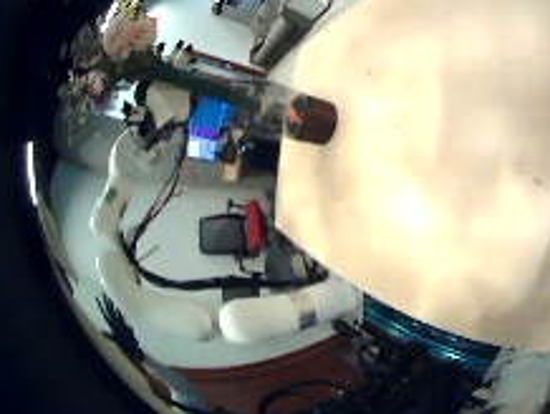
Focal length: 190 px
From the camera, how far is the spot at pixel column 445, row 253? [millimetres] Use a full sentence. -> The distance between the lens and the spot at pixel column 445, row 253 is 200mm.
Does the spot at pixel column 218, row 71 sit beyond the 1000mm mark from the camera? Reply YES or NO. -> YES.
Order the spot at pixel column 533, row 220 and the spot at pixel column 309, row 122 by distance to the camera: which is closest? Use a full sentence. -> In this photo, of the spot at pixel column 533, row 220 and the spot at pixel column 309, row 122, the one closer to the camera is the spot at pixel column 533, row 220.
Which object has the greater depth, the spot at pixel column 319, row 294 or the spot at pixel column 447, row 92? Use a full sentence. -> Ranking the spot at pixel column 319, row 294 and the spot at pixel column 447, row 92 by depth, the farther comes out as the spot at pixel column 319, row 294.
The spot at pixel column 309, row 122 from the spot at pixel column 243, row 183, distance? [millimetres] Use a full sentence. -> The spot at pixel column 309, row 122 and the spot at pixel column 243, row 183 are 2423mm apart.
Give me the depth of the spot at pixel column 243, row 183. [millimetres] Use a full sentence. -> From where the picture was taken, the spot at pixel column 243, row 183 is about 2756mm away.
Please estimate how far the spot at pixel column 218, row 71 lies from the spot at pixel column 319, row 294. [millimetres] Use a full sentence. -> The estimated distance from the spot at pixel column 319, row 294 to the spot at pixel column 218, row 71 is 3860mm.
